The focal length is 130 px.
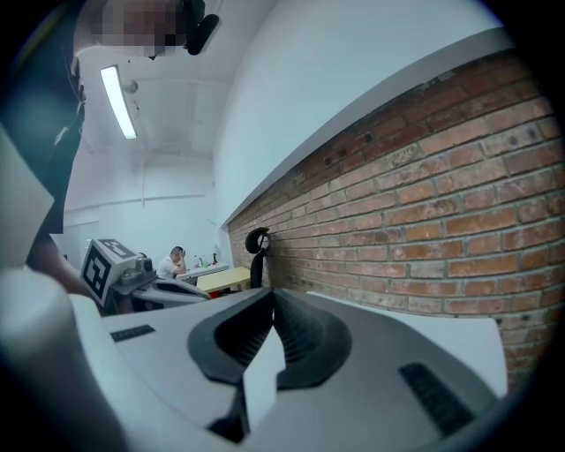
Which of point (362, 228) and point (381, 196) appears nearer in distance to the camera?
point (381, 196)

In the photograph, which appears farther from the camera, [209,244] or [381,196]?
[209,244]

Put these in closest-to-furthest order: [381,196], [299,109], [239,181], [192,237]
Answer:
[381,196], [299,109], [239,181], [192,237]

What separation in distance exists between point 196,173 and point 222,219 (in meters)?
1.23

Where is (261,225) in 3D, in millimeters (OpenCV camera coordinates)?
(-165, 7, 1158)

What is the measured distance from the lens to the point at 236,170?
3.843ft

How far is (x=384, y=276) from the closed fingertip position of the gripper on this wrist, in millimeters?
480

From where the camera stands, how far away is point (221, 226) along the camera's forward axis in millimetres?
2190

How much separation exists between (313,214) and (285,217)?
243 mm

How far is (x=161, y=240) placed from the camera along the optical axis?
5.899ft

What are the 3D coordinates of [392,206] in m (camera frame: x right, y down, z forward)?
(0.358, -0.060, 0.353)

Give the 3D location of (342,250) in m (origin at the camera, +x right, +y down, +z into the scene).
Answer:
(0.263, 0.108, 0.528)

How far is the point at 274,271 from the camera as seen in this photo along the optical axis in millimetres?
1044

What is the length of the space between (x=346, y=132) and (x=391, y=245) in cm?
45.5

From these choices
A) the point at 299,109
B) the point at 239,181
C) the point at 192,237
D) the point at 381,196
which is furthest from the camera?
the point at 192,237

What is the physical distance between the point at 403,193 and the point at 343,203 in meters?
0.23

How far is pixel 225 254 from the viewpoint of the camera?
7.516 ft

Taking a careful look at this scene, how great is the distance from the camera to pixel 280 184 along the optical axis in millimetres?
861

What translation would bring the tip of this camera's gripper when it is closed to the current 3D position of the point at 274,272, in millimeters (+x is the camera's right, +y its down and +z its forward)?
(-46, 333, 939)

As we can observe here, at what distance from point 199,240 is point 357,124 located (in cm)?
255.6

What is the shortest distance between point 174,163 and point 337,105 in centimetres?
295.1

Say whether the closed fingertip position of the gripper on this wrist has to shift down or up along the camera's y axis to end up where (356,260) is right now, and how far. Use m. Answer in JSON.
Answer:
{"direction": "down", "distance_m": 0.090}

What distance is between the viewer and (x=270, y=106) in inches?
23.86

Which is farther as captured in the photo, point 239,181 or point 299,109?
point 239,181

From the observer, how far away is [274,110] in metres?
0.58

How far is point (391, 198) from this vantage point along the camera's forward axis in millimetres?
353

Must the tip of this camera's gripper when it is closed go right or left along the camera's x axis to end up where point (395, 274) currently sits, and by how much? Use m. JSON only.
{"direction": "right", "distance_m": 0.390}
